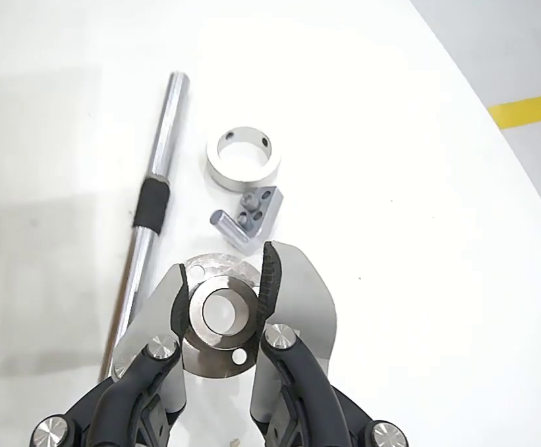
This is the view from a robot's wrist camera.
Next: the round metal flange seen at (213, 351) or the small grey bracket seen at (254, 211), which is closer to the camera? Answer: the round metal flange
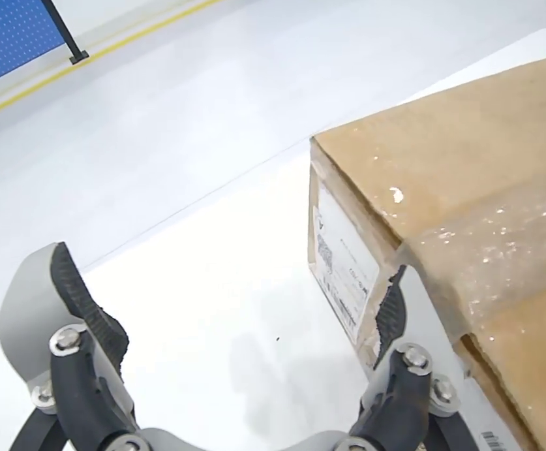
Next: the spot at (287, 199) or the spot at (534, 11), which is closer to the camera? Answer: the spot at (287, 199)
